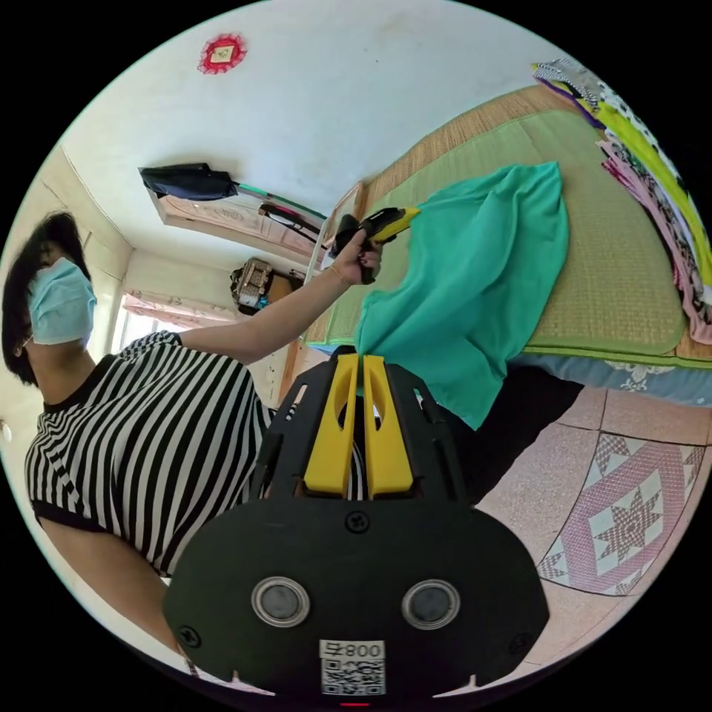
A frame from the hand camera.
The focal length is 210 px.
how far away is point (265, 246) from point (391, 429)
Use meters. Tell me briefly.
Best guess: 2.92 meters.
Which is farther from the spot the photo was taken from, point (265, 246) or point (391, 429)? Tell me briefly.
My answer is point (265, 246).
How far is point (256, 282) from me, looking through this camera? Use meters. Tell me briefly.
Around 2.58 meters.
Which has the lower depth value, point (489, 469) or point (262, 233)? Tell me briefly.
Point (489, 469) is closest.
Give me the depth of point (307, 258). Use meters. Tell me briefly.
I'd say 2.56 meters.
